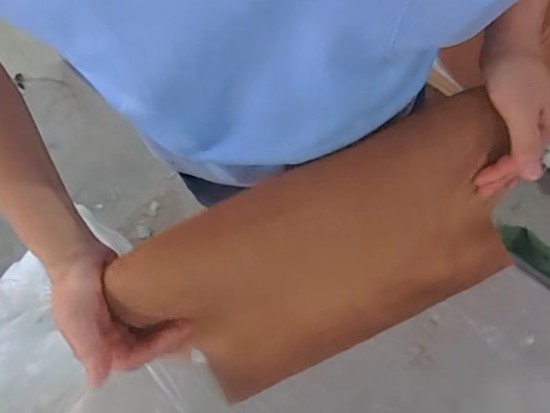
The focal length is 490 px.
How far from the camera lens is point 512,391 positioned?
1.712 ft

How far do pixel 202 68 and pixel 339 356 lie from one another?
1.255 feet

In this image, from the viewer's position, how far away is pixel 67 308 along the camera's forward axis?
0.424 meters

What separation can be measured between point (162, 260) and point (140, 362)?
101 millimetres

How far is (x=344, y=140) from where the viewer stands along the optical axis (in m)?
0.411

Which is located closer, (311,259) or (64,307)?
(64,307)

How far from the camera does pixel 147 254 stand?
420 millimetres

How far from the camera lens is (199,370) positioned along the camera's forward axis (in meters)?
0.544

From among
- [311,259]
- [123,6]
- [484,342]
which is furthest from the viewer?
[484,342]

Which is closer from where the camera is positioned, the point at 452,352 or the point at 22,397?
the point at 452,352

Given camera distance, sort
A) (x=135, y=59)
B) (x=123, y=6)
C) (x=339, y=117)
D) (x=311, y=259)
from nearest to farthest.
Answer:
(x=123, y=6) < (x=135, y=59) < (x=339, y=117) < (x=311, y=259)

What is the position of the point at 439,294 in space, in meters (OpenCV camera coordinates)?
(0.188, 0.100, 0.551)

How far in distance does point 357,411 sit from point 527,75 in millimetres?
377

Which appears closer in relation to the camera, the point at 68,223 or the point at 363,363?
the point at 68,223

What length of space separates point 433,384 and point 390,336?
0.068 m

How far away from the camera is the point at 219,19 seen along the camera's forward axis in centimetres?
25.0

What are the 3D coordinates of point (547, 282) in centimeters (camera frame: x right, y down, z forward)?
(32.2, 9.0, 56.3)

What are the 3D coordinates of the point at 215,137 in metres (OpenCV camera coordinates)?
(-0.045, -0.054, 0.378)

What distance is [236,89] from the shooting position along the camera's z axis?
31.2 cm

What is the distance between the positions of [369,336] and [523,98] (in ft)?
0.984

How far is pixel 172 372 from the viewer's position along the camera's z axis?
1.789 ft

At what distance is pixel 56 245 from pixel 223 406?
0.248 metres

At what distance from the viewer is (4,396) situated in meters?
0.816
